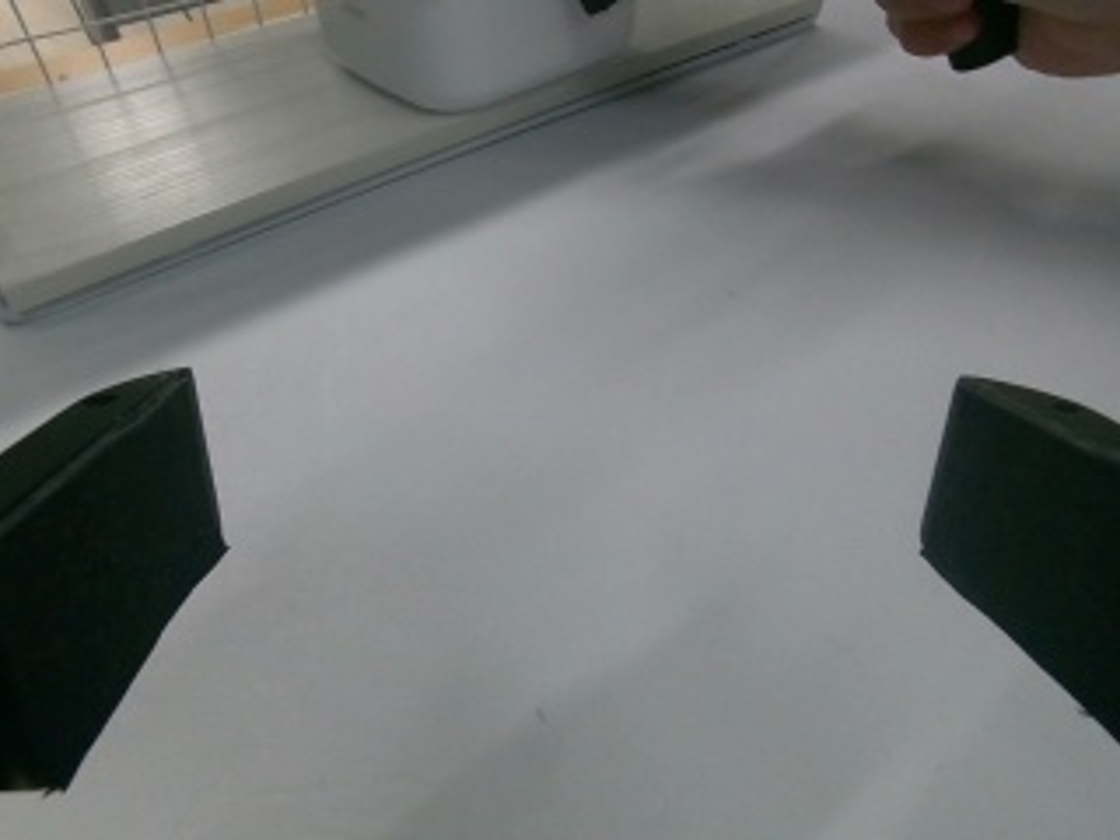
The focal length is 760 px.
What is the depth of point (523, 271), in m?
0.26
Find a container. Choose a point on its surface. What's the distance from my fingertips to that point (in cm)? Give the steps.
Where the fingertips would meet: at (586, 433), depth: about 11.2 cm
Container: at (477, 43), depth: about 28.5 cm
Ahead = object depth - fingertip depth = 28.5 - 11.2 = 17.3 cm
Right of the fingertips: about -2.5 cm
Down from the fingertips: about -14.4 cm
Straight-line distance = sqrt(ahead^2 + right^2 + down^2) = sqrt(17.3^2 + (-2.5)^2 + (-14.4)^2) = 22.6 cm
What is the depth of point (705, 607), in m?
0.17
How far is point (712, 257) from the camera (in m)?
0.26
